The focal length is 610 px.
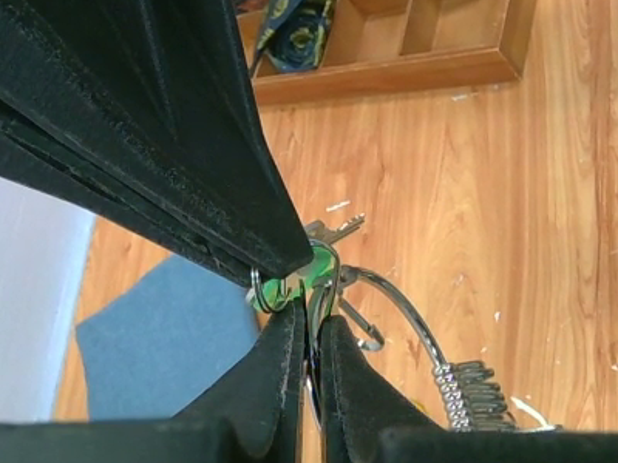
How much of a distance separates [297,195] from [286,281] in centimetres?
46.8

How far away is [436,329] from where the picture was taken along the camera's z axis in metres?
0.464

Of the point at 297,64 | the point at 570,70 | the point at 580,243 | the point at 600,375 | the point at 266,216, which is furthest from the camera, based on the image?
the point at 297,64

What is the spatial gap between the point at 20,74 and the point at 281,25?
0.532m

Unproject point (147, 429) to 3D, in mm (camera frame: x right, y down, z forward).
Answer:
(-9, 11, 34)

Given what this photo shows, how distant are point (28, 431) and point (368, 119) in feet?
1.820

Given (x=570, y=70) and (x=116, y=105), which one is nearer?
(x=116, y=105)

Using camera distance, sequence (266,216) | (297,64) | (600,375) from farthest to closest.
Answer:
(297,64) → (600,375) → (266,216)

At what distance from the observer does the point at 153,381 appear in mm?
625

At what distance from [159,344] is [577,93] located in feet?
1.513

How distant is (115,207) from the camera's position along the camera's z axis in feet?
0.367

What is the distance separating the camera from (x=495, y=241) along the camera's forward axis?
455 millimetres

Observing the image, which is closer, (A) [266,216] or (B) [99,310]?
(A) [266,216]

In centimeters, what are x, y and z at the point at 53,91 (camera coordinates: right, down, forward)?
(-3.9, -2.1, 9.2)

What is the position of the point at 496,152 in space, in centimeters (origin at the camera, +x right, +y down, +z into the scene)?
(14.8, -6.3, 47.7)

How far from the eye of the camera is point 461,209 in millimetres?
482

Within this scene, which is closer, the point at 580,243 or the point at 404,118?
the point at 580,243

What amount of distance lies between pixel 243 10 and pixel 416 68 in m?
0.247

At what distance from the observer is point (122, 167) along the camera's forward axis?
0.102m

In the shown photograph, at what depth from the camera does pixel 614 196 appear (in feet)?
1.348

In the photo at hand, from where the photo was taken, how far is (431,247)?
48.8 cm

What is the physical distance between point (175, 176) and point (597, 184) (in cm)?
38.8

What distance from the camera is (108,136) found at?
0.098 meters
